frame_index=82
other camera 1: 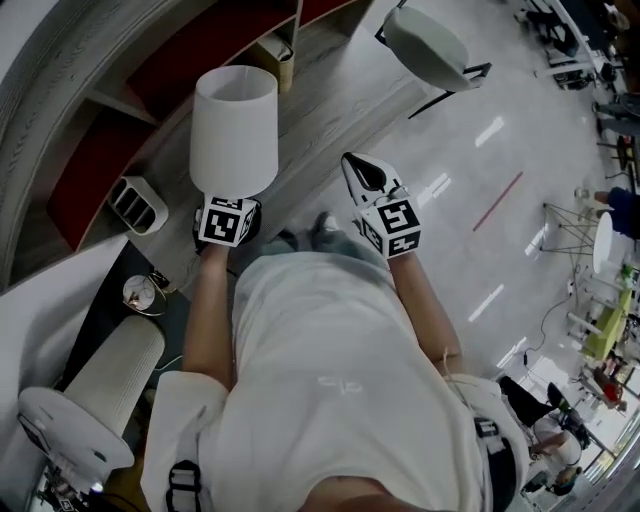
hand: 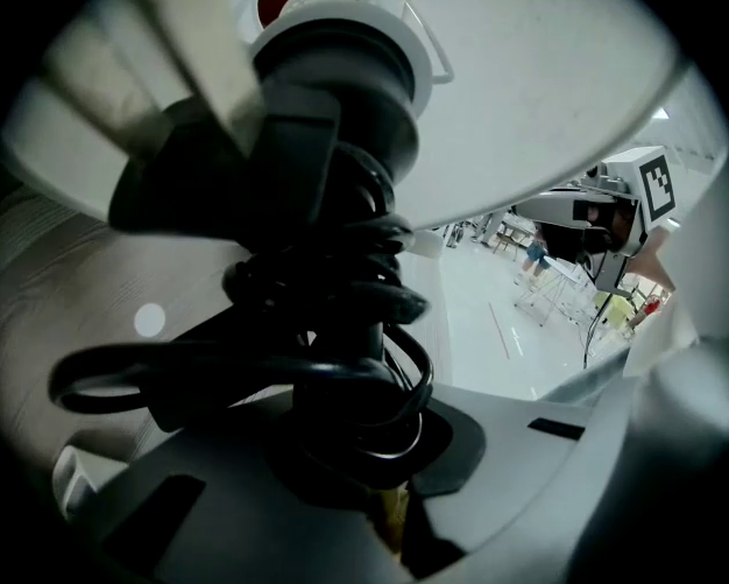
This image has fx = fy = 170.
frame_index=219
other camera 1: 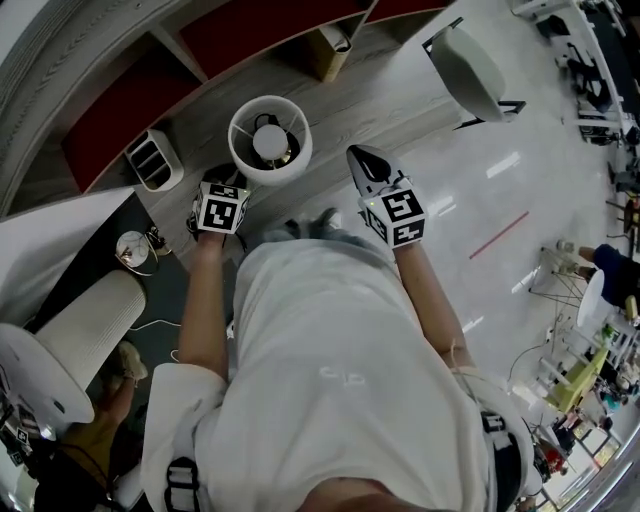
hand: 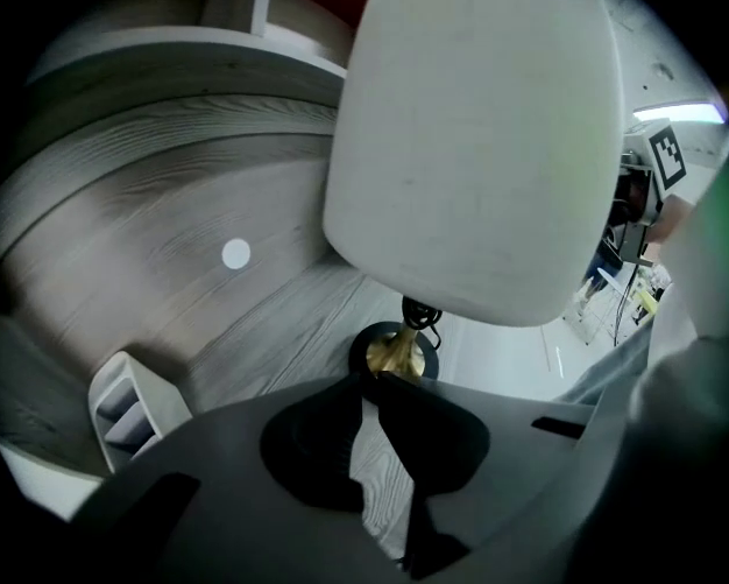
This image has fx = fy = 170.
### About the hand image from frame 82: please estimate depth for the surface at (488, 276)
7.4 feet

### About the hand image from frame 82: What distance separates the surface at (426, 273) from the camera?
2.0 feet

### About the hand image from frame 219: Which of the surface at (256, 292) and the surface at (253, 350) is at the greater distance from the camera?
the surface at (256, 292)

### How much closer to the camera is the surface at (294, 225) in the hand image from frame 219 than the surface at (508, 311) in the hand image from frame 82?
4.6 feet

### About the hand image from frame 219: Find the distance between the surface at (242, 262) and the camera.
0.9 feet

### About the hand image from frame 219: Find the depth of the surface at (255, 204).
0.8 feet

